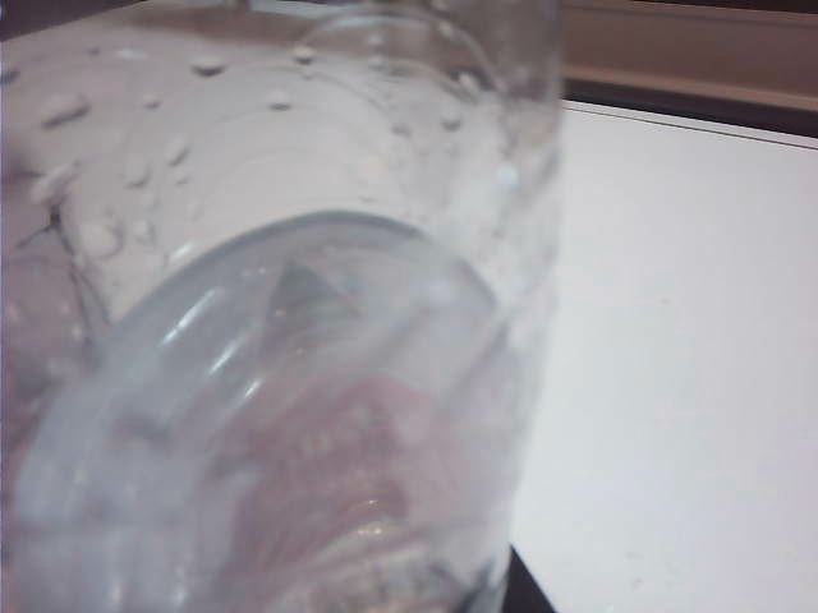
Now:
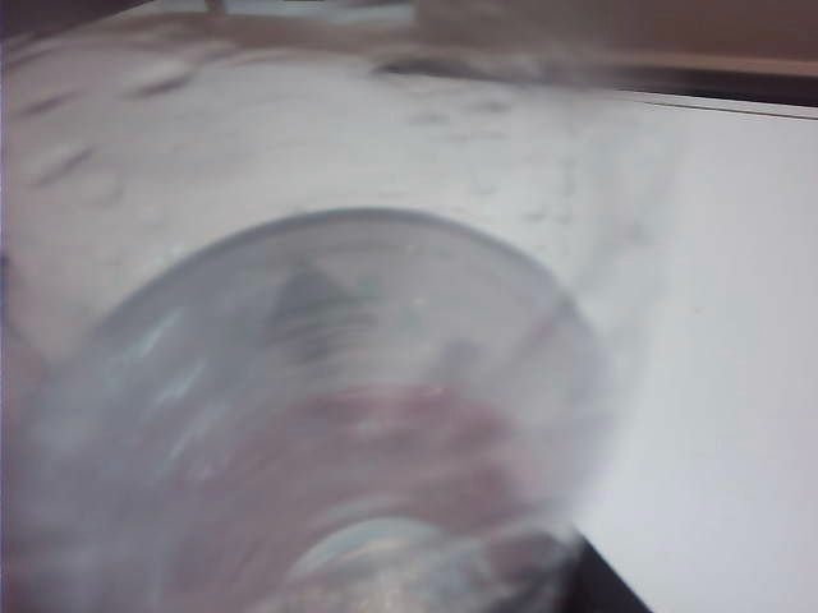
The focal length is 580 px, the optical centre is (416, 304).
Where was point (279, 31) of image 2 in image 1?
[304, 30]
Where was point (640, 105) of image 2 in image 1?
[638, 123]
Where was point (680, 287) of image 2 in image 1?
[655, 282]
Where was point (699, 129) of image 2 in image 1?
[690, 148]
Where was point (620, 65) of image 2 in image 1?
[624, 86]
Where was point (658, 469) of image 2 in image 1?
[617, 429]
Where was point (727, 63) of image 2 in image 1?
[724, 91]
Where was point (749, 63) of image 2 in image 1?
[744, 93]
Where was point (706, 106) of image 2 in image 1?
[698, 128]
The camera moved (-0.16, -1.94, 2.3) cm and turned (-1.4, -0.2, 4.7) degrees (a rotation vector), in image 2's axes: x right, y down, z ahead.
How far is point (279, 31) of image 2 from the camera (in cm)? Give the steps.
In image 1: (304, 30)
Lens distortion: small
Without the rotation = (304, 30) rotated by (1.4, 0.2, -4.7) degrees = (282, 23)
Shift in y = 23 - 31 = -8 px, too small to triangulate
Depth by eye ≈ 65.2 cm
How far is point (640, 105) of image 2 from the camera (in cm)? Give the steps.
In image 1: (638, 123)
Lens distortion: small
Without the rotation = (638, 123) rotated by (1.4, 0.2, -4.7) degrees = (626, 89)
Shift in y = 89 - 105 = -16 px
Pixels from centre = 89 - 304 = -215 px
Depth = (focal length × move down - pixels from centre × move ahead) / shift = (580 × (-1.94) - (-215) × 2.3) / (-16) = (-1125.2 - (-494.5)) / (-16) = -630.7 / (-16) = 39.4 cm
